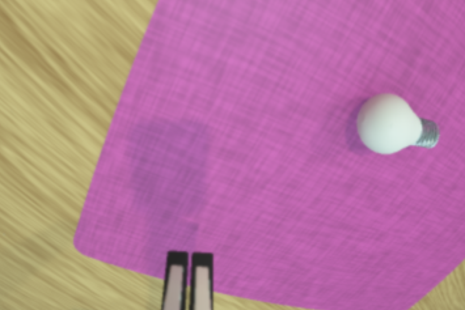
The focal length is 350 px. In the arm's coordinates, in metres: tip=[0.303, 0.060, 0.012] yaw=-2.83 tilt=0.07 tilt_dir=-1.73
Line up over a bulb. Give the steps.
Bulb: at (393, 124)
Where the gripper would land: (191, 155)
Offset right in the picture ≈ 0.082 m
Offset up in the picture ≈ 0.035 m
Picture right, in the arm's axes = (cos(yaw), sin(yaw)) = (cos(-2.83), sin(-2.83)) = (-0.952, -0.307)
Picture up, in the arm's axes = (-sin(yaw), cos(yaw)) = (0.307, -0.952)
Move = offset right * picture right + offset up * picture up = 0.082 * (-0.952, -0.307) + 0.035 * (0.307, -0.952) = (-0.067, -0.058) m
Goal = tip + move = (0.303, 0.060) + (-0.067, -0.058) = (0.236, 0.002) m
Distance to move = sqrt((-0.067)^2 + (-0.058)^2) = 0.089 m
Lined up already (within 0.02 m)? 0.089 >= 0.02, so no
